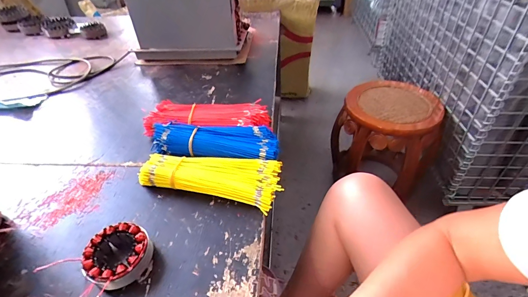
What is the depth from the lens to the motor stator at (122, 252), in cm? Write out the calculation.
Opposite edges: (81, 256), (153, 256)
Real span parallel to the image plane ≈ 10.2 cm
Apparent span = 153 - 81 = 72 px
Focal length ≈ 290 px
Depth = focal length * real span / apparent span = 290 * 10.2 / 72 = 41.1 cm
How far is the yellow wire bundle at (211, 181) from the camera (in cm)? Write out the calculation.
Opposite edges: (138, 177), (284, 189)
Real span parallel to the image plane ≈ 26.2 cm
Apparent span = sqrt((284 - 138)^2 + (189 - 177)^2) = 146 px
Depth = focal length * real span / apparent span = 290 * 26.2 / 146 = 52.0 cm
